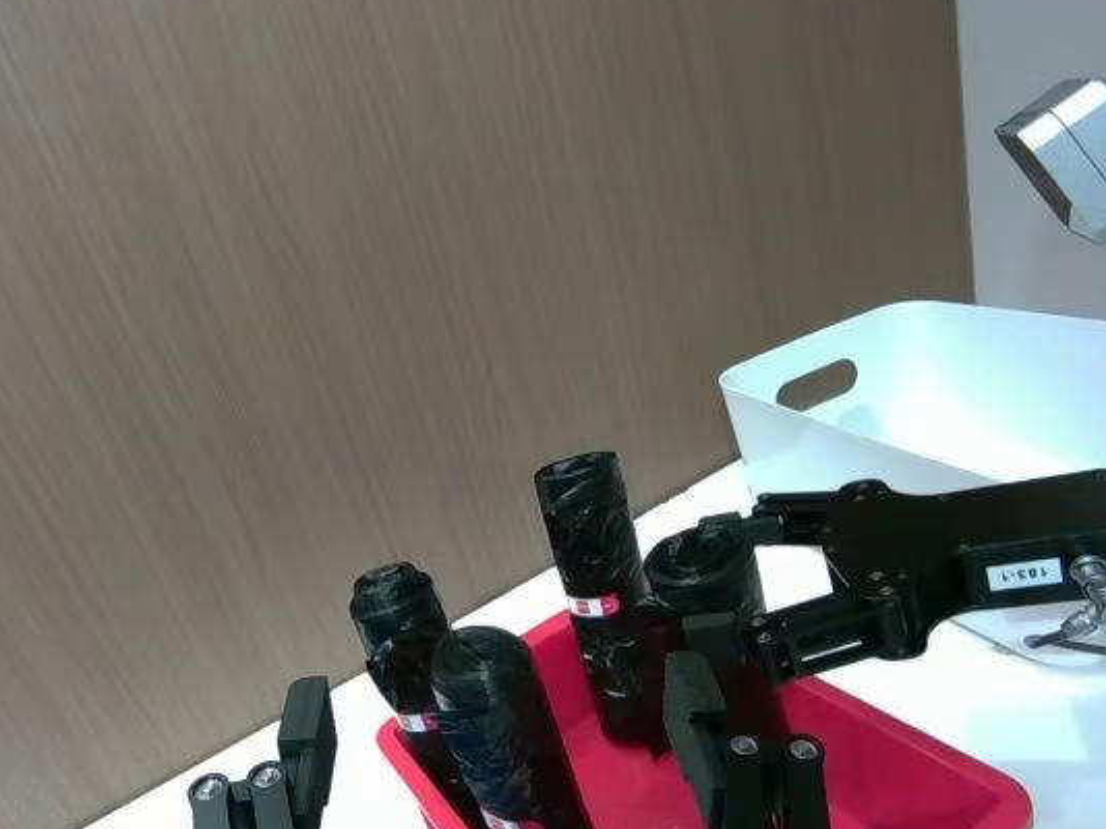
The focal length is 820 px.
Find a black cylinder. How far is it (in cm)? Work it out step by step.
Pixel: (496, 716)
Edge pixels: (460, 767), (557, 732)
Size in the image = √((557 − 460)² + (767 − 732)²) = 103 px
Physical size ≈ 4.0 cm
Distance from the camera = focal length × physical size / size in the image = 820 × 4.0 / 103 = 31.8 cm
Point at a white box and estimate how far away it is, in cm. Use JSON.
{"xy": [970, 394], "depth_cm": 61.0}
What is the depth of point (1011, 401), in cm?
58.4
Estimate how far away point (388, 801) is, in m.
0.489
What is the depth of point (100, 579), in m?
0.518
